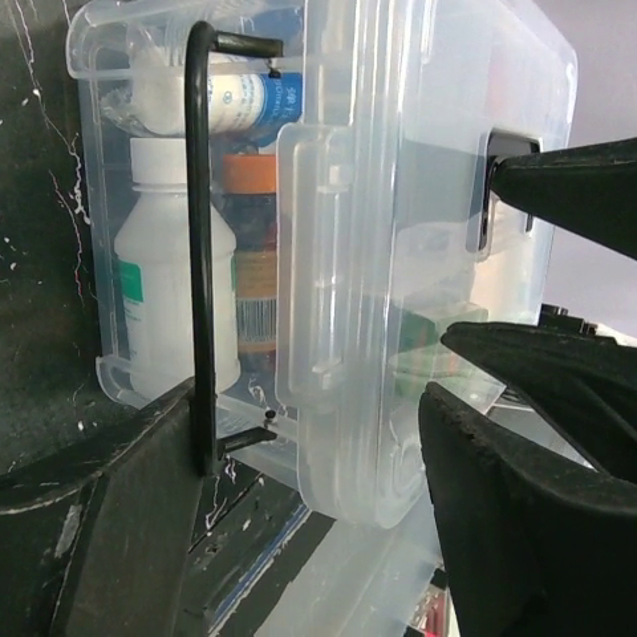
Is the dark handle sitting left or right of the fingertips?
Left, no doubt.
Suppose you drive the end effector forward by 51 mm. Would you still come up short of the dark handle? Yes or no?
no
